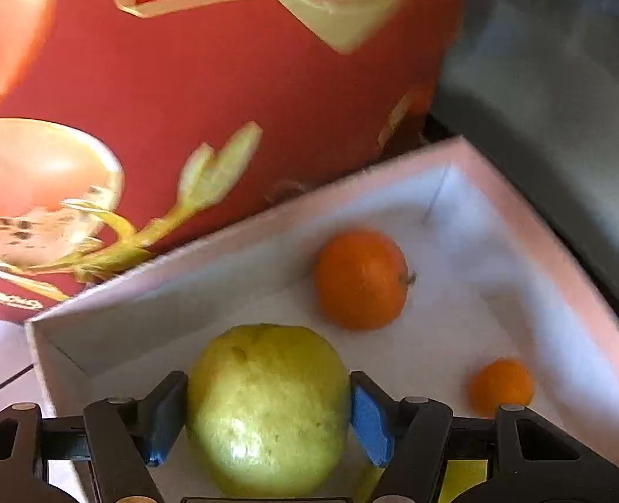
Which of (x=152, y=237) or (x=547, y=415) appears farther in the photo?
(x=547, y=415)

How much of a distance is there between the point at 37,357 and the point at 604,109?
9.36 inches

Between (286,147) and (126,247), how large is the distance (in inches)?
2.40

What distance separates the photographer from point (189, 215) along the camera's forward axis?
0.137 m

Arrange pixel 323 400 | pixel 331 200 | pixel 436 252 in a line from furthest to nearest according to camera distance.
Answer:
1. pixel 436 252
2. pixel 331 200
3. pixel 323 400

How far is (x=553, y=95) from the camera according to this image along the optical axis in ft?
0.568

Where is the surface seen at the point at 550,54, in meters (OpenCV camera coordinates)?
(0.111, -0.090, 0.163)

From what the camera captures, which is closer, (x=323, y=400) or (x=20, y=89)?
(x=20, y=89)

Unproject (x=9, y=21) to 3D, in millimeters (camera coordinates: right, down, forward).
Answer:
(-61, -50, 66)

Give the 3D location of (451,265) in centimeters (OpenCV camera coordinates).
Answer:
(7.5, 0.7, 22.1)

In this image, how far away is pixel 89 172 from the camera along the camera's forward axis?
10.7 cm

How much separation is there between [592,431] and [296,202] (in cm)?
16.9

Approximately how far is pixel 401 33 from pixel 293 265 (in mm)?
98

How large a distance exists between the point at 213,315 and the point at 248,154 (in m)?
0.072

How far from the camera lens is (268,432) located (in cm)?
11.2

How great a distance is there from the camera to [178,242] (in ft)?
0.467

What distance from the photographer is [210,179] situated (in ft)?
0.428

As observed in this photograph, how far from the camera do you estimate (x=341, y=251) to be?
0.569 ft

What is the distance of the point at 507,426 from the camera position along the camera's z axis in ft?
0.275

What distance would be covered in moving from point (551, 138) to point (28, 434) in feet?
0.753

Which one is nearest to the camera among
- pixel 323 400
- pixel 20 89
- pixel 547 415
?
pixel 20 89

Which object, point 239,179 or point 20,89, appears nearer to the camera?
point 20,89

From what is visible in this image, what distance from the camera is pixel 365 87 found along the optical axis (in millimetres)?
136
